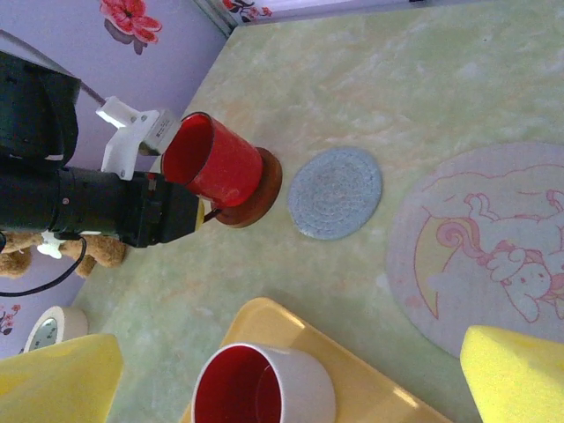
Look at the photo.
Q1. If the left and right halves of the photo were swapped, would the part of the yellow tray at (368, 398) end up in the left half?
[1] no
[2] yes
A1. 2

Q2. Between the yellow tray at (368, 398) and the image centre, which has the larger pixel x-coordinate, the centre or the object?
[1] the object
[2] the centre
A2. 1

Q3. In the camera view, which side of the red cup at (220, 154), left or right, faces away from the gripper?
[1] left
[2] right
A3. 1

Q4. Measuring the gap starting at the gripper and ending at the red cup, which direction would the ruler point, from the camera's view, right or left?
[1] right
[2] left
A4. 2

